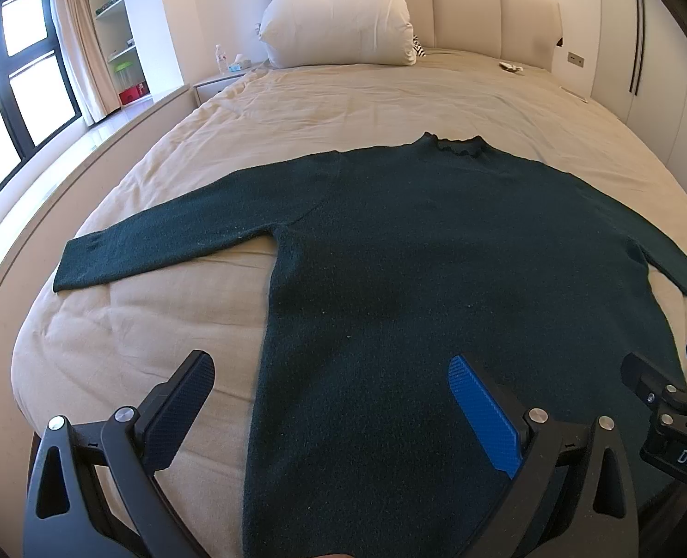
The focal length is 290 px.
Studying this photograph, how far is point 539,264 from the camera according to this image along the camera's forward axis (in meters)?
0.248

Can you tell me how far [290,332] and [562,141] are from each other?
0.838m

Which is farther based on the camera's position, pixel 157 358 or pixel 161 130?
pixel 161 130

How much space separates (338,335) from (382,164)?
0.889 feet

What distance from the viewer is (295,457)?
0.545ft

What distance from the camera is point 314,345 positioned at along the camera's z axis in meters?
0.221

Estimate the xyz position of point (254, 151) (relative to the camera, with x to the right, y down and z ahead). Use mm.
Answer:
(-177, -255, 517)

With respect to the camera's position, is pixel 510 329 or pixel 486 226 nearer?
pixel 510 329

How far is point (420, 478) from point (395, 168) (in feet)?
1.200

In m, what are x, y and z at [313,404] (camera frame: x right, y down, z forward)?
(-0.021, 0.089, 0.191)

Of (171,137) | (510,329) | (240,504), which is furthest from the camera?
(171,137)

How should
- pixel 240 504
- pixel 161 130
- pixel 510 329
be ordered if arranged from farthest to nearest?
pixel 161 130 → pixel 510 329 → pixel 240 504

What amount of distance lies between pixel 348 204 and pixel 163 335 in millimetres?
250

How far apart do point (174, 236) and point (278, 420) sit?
276 mm

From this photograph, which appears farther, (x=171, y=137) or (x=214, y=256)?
(x=171, y=137)

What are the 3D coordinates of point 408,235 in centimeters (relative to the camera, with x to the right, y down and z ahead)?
(6.8, -4.4, 29.1)

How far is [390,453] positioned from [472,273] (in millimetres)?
172

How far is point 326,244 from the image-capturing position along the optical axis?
289 millimetres

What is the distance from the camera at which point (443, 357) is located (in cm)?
20.4

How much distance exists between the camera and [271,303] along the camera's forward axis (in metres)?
0.249

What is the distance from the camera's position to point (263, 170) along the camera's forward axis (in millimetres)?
409

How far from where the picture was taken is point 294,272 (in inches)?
10.38

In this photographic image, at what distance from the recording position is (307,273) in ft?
0.866
